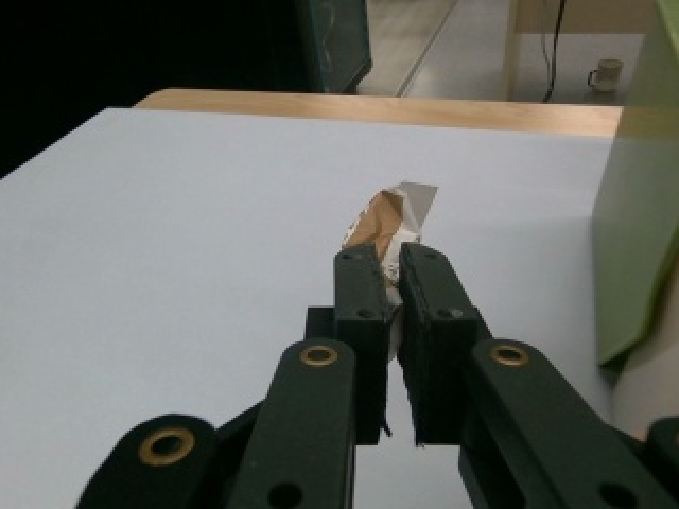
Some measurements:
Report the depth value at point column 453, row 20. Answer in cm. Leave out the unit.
253
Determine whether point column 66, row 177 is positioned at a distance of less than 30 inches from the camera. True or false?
True
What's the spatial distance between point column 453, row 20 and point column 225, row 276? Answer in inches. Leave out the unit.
106
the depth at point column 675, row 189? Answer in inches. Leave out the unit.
6
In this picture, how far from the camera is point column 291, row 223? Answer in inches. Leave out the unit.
13
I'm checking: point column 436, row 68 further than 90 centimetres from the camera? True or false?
True
